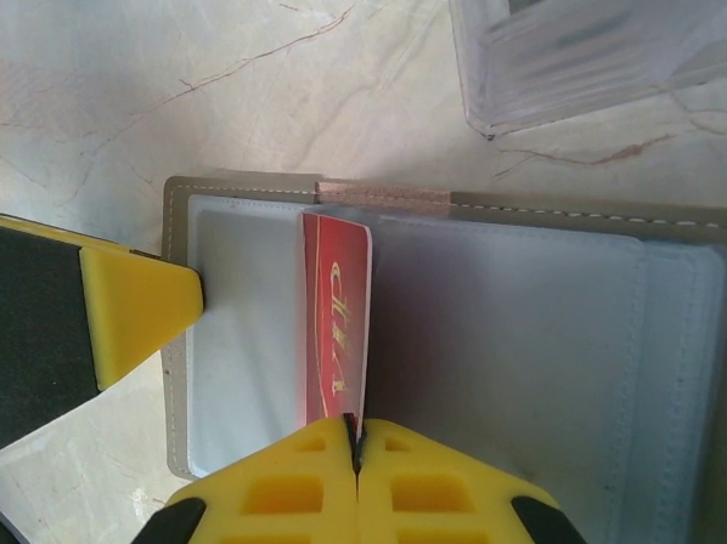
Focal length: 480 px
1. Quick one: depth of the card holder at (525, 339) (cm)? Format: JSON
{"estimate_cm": 9.7}
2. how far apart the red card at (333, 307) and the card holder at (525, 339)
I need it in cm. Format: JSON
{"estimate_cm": 4.1}
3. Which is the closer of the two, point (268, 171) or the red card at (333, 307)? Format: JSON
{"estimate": "red card at (333, 307)"}
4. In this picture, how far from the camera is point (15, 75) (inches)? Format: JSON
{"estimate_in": 8.6}
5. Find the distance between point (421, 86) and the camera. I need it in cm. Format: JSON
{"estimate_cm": 10.7}
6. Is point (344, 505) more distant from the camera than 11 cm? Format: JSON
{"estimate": false}
